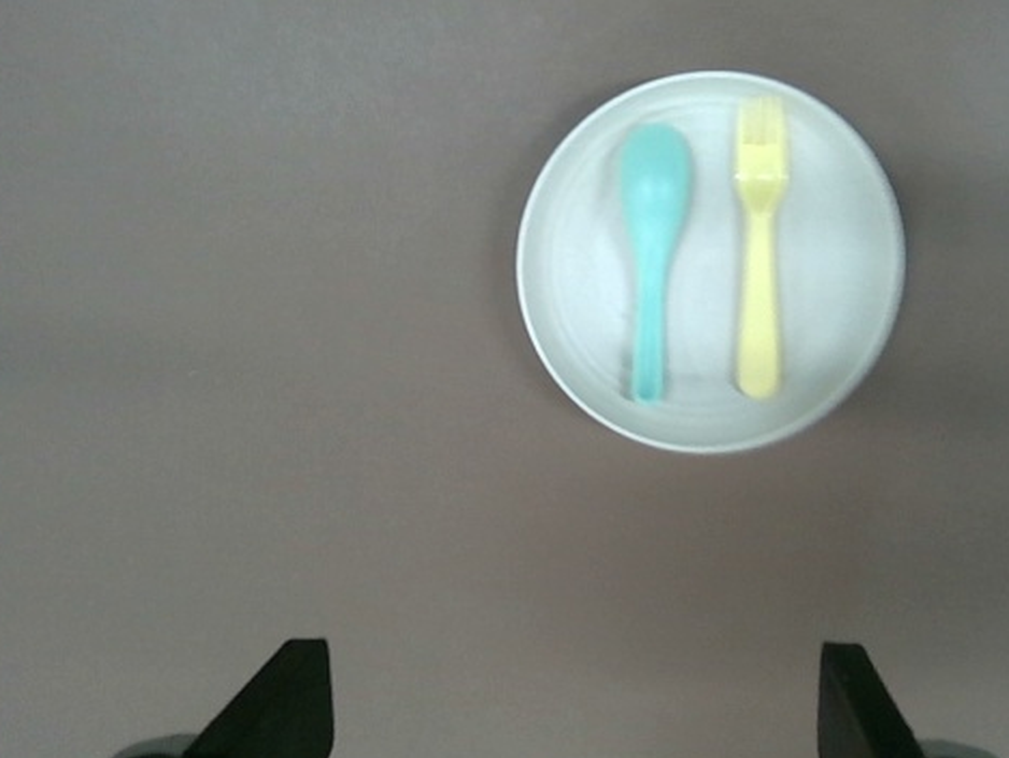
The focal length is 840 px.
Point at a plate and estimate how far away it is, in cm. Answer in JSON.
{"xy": [840, 231], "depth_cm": 43.8}
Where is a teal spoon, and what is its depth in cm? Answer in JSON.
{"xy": [657, 166], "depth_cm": 42.1}
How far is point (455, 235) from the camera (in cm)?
44.3
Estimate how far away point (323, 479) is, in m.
0.479
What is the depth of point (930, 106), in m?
0.425
